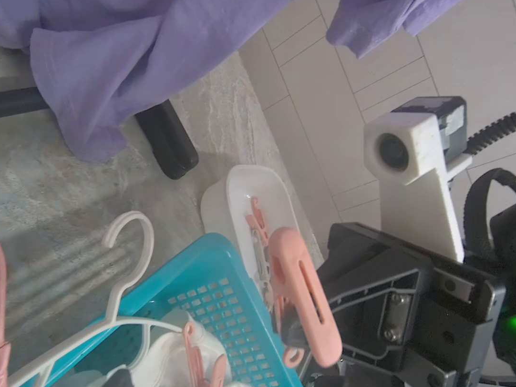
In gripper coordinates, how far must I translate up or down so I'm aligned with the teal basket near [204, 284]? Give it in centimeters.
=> down by 13.3
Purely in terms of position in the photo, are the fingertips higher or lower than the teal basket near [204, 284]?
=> lower
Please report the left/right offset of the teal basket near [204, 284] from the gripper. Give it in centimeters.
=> left by 3.7
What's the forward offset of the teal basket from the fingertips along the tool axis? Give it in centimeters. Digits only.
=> 18.8
